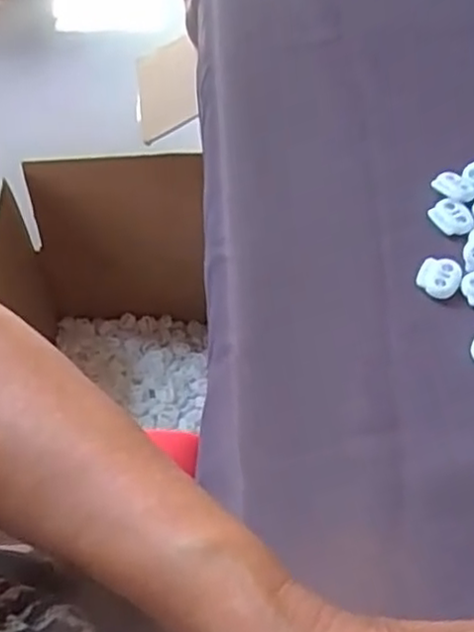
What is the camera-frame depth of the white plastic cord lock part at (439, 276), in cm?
33.5
